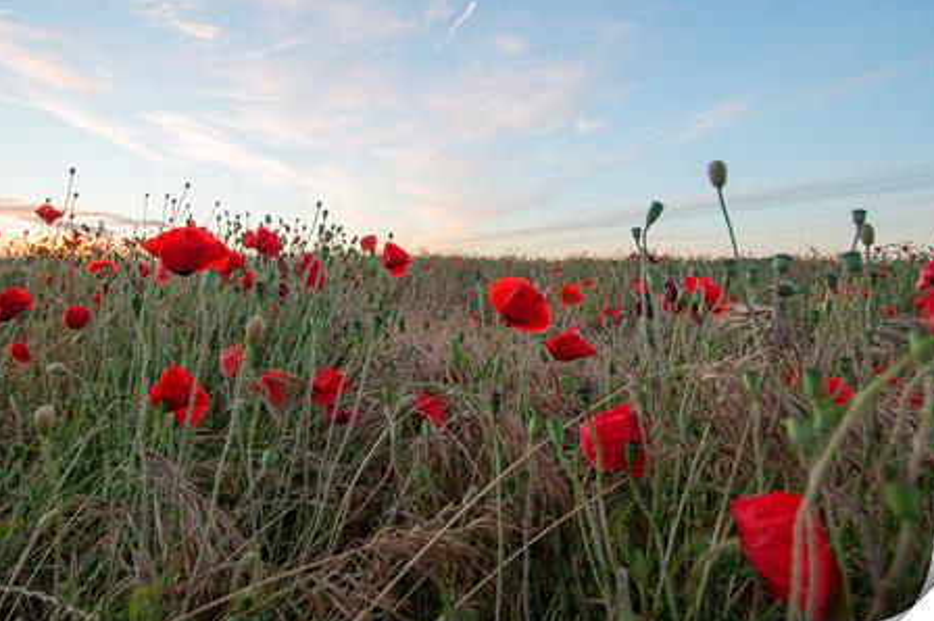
Question: For this image, determine the depth of the red poppy near (780, 551). I need it in centimeters.
Answer: 50.9 cm

